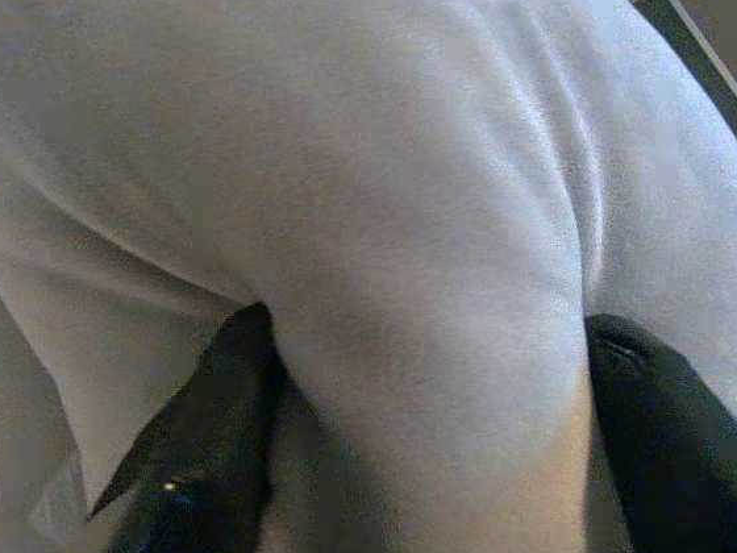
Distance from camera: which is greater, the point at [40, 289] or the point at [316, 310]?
The point at [40, 289]

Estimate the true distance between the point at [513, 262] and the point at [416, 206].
Approximately 0.016 meters

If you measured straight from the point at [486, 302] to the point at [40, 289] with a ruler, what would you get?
Approximately 0.090 meters

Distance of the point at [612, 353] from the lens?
Approximately 0.083 meters

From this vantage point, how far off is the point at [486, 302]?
Approximately 0.069 meters

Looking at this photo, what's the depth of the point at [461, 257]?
Approximately 0.069 meters

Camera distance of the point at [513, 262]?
Approximately 0.072 meters

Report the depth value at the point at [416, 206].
Approximately 0.069 meters

